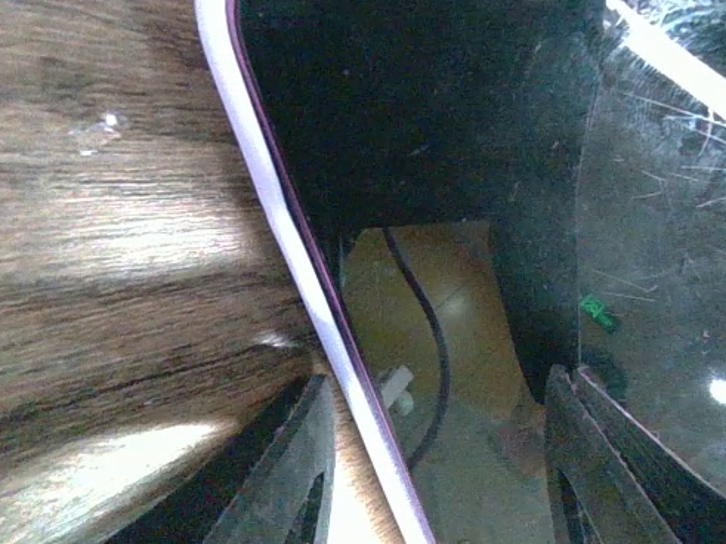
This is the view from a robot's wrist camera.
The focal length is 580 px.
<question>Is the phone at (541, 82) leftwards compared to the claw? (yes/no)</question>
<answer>No</answer>
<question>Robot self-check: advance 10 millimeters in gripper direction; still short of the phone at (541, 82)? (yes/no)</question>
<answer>Yes</answer>
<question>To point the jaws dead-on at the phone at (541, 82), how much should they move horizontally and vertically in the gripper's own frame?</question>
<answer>Right by 17 millimeters, up by 49 millimeters</answer>
